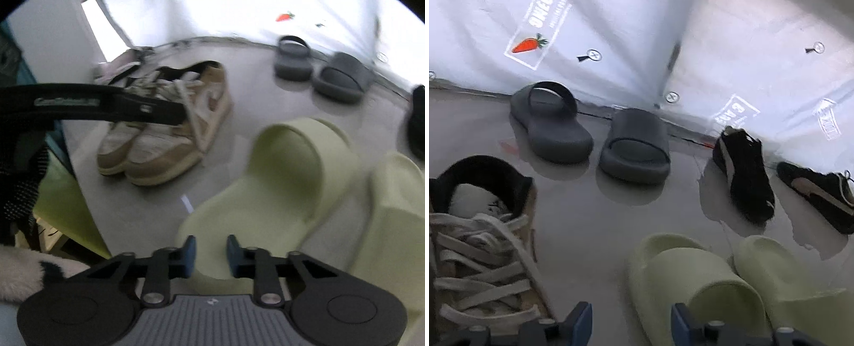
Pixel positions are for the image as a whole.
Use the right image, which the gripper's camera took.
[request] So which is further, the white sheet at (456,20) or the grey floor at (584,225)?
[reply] the white sheet
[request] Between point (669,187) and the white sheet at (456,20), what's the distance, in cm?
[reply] 57.4 cm
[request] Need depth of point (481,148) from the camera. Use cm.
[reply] 45.7 cm
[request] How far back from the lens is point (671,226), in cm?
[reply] 42.4 cm
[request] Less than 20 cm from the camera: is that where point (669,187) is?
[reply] no
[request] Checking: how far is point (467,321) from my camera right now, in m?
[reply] 0.156 m
